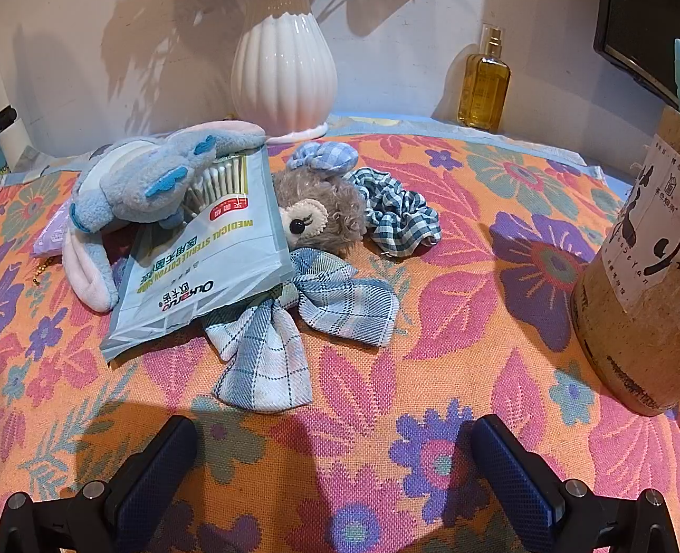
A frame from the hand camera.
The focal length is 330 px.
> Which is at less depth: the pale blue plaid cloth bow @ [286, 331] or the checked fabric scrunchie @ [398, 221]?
The pale blue plaid cloth bow
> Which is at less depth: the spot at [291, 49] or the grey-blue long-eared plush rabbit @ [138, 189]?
The grey-blue long-eared plush rabbit @ [138, 189]
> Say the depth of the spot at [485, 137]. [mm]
301 millimeters
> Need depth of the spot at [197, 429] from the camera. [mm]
98 millimeters
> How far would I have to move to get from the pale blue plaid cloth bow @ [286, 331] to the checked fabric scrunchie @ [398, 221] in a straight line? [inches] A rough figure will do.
3 inches
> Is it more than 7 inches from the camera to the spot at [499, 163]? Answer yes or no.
Yes
